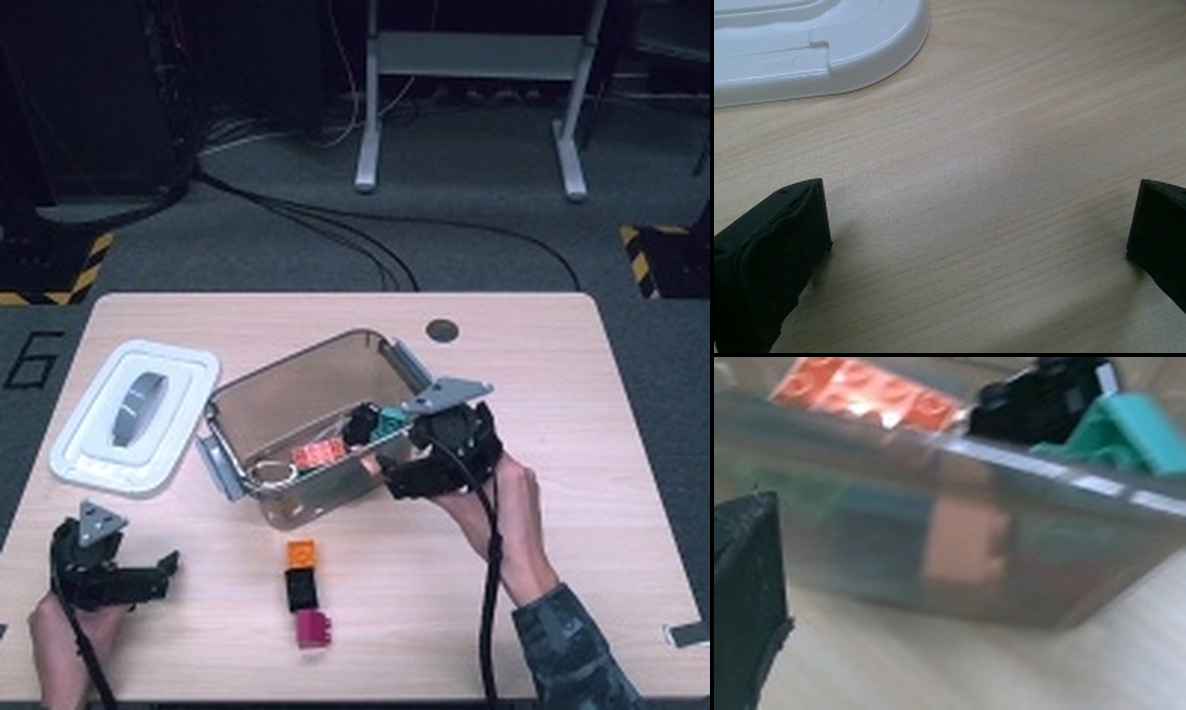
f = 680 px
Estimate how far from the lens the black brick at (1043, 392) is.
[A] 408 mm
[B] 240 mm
B

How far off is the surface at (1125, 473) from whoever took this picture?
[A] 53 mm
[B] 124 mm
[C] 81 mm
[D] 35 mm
B

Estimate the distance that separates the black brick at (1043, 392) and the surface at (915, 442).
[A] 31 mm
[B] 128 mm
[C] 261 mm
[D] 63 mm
B

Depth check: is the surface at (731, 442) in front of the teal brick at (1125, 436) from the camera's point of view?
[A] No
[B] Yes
B

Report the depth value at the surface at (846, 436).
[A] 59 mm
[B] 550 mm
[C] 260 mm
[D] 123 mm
D

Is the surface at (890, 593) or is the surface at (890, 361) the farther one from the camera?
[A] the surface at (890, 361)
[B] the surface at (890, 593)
A

